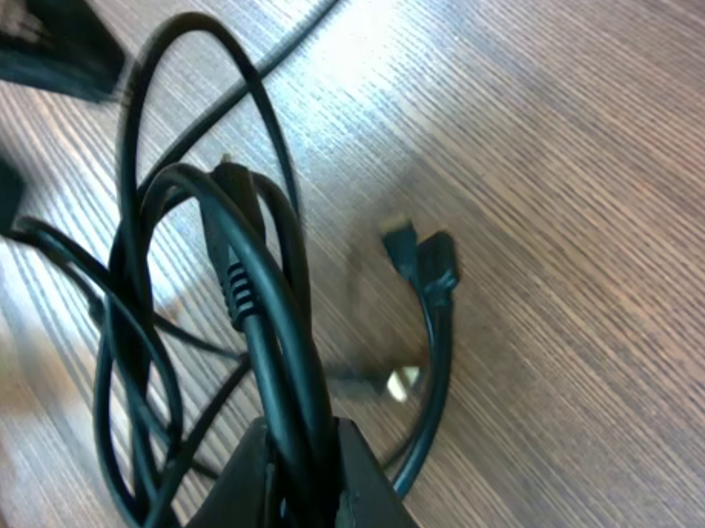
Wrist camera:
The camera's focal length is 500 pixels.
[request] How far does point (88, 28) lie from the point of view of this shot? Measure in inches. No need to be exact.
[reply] Its depth is about 5 inches.
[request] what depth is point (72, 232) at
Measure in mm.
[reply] Estimated at 296 millimeters.
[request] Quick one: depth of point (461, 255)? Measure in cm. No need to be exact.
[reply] About 23 centimeters.
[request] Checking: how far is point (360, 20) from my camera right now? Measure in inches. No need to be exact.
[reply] Roughly 10 inches from the viewpoint.
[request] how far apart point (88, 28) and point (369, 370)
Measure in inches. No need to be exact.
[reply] About 7 inches, straight-line.
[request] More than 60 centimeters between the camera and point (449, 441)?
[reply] Nope
